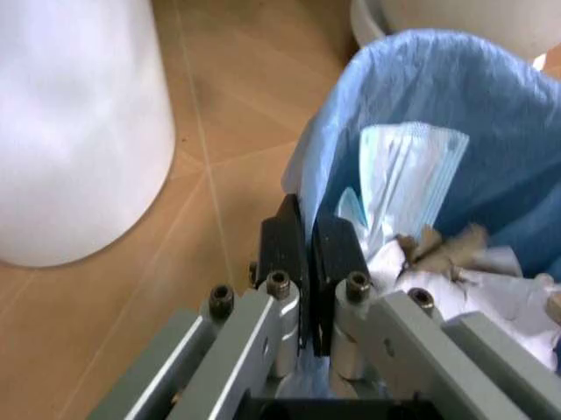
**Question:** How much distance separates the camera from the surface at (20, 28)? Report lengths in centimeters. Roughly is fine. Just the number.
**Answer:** 22

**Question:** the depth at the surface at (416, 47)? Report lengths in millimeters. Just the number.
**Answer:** 165

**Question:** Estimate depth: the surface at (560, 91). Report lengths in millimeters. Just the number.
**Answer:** 170

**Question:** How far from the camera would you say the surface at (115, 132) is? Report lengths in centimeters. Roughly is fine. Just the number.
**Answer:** 35

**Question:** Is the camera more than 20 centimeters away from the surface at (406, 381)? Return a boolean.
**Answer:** false

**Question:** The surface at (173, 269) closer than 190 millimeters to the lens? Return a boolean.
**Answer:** false

